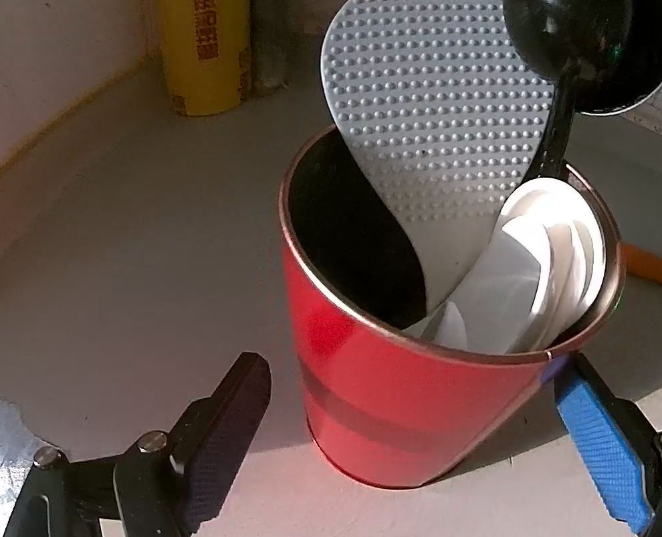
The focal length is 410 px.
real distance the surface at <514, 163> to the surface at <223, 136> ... 33.7 cm
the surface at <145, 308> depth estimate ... 26.9 cm
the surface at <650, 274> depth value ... 28.0 cm
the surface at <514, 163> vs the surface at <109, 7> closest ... the surface at <514, 163>
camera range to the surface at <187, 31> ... 35.3 cm
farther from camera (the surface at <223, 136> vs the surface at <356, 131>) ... the surface at <223, 136>
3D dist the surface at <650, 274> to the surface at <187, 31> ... 50.8 cm
